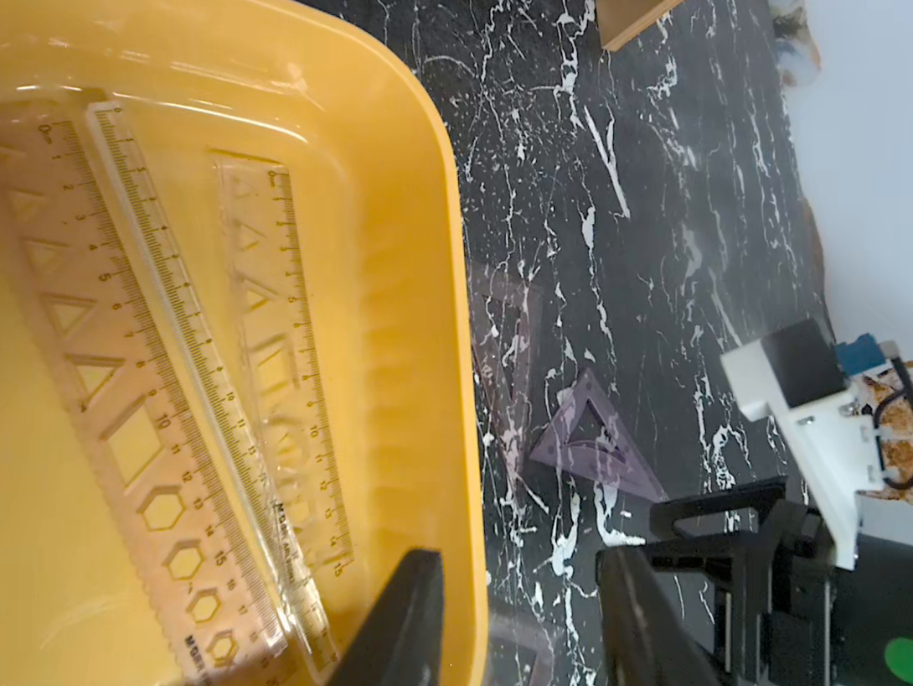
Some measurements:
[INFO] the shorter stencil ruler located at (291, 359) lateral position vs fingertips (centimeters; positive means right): -9.3
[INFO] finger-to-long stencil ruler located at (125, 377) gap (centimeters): 16.4
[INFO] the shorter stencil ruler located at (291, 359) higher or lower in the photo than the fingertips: higher
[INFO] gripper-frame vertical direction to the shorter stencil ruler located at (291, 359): down
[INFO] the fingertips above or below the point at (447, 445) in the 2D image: below
